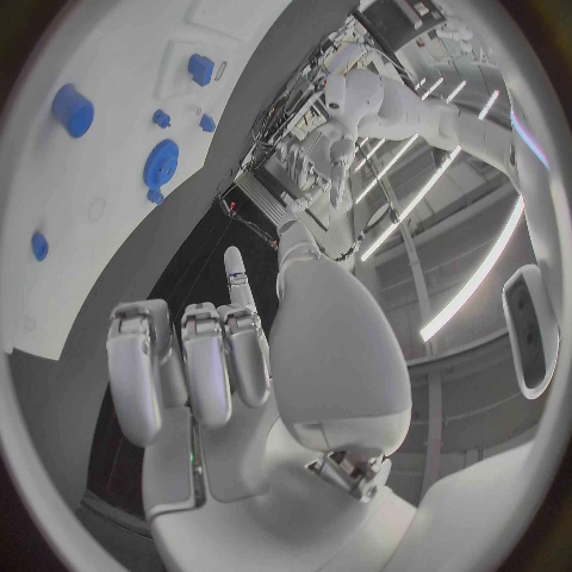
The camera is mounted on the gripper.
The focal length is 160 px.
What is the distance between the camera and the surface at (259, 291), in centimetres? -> Roughly 103.1 centimetres.
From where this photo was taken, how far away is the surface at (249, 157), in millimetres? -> Roughly 705 millimetres.
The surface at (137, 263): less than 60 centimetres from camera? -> yep
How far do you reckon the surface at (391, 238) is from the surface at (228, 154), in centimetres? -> 389.3 centimetres or so.
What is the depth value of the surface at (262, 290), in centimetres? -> 105.0 centimetres or so.
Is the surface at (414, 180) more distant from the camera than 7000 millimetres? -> nope
